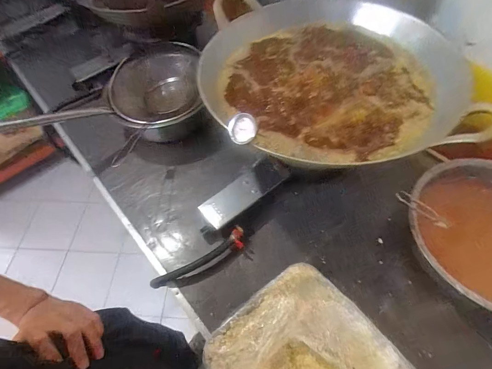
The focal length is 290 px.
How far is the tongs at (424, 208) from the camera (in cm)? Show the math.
Endpoints: (398, 192), (448, 227)
True span ~ 13.1 cm
Apparent span = sqrt((448 - 398)**2 + (227 - 192)**2) = 61 px
Distance from the camera = focal length * true span / apparent span = 290 * 13.1 / 61 = 62.3 cm
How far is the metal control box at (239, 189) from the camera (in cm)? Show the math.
Endpoints: (205, 220), (281, 163)
True span ~ 24.2 cm
Apparent span = sqrt((281 - 205)**2 + (220 - 163)**2) = 95 px
Distance from the camera = focal length * true span / apparent span = 290 * 24.2 / 95 = 73.9 cm
